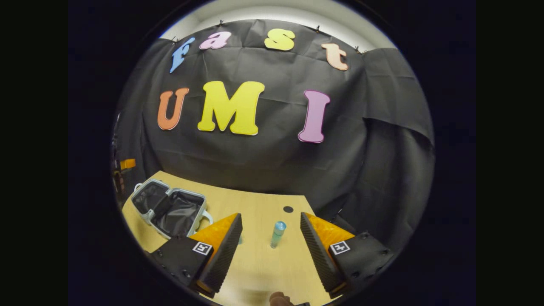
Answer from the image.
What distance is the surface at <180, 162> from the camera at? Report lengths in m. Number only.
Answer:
0.74
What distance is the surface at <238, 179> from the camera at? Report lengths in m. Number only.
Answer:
0.76
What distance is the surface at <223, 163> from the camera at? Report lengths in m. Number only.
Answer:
0.73
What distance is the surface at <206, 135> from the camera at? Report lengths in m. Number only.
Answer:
0.69
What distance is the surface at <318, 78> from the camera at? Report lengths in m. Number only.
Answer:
0.64
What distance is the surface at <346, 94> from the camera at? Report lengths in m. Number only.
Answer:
0.67
